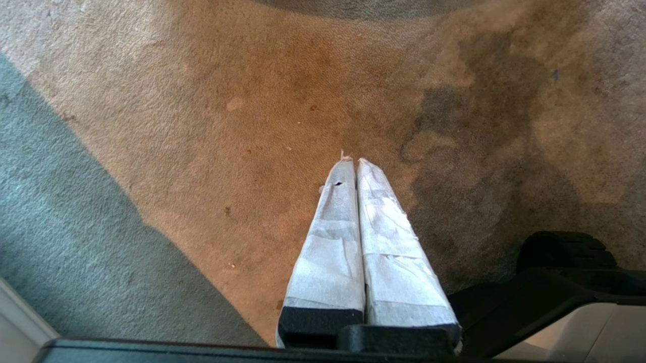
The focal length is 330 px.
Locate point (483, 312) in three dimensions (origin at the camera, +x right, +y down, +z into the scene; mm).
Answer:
(180, 139, 364)

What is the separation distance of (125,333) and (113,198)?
0.250 m

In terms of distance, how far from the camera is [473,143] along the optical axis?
0.512m

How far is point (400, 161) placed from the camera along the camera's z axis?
52.0cm

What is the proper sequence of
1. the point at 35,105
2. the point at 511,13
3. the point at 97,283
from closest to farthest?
the point at 511,13 < the point at 35,105 < the point at 97,283

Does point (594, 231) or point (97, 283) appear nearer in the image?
point (594, 231)

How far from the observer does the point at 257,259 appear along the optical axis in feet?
1.816

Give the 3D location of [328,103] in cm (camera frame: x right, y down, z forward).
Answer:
(0.8, -13.3, 50.9)

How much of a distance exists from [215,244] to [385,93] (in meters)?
0.373

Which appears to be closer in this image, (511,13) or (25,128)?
(511,13)

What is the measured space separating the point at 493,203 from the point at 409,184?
141mm

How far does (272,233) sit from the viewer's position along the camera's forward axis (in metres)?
0.545

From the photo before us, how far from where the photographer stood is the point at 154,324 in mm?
582

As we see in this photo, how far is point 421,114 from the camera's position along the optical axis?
1.663ft

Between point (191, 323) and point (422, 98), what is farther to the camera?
point (191, 323)

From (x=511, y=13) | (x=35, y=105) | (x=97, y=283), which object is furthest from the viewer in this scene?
(x=97, y=283)

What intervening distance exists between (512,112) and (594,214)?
21.9 cm

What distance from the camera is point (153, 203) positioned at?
0.543 meters

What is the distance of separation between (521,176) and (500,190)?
0.039 metres

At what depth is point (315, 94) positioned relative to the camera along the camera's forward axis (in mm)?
507

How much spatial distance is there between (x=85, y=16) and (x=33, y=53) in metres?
0.104

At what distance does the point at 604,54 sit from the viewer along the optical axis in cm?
48.3

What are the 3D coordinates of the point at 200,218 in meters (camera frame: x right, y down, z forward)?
(-0.206, 0.051, 0.545)
